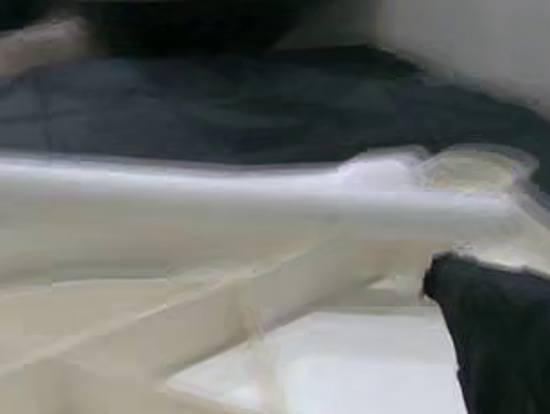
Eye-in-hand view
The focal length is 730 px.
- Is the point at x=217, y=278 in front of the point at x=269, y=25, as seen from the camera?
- yes
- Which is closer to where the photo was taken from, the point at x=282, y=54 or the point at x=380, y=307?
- the point at x=380, y=307
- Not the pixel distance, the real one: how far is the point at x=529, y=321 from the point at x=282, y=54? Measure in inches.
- 31.7 inches
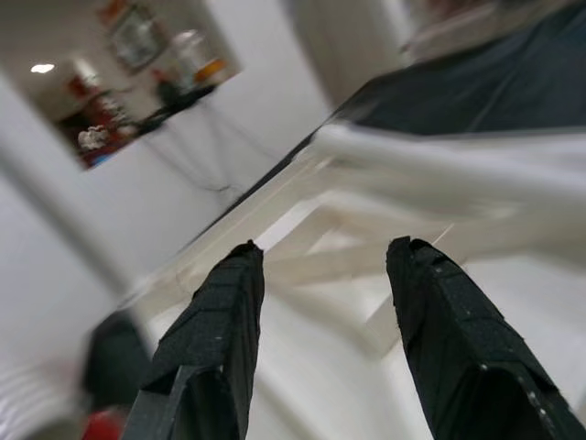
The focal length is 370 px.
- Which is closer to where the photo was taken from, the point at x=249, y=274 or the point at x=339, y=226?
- the point at x=249, y=274
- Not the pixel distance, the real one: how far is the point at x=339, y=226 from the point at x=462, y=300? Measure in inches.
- 12.6 inches
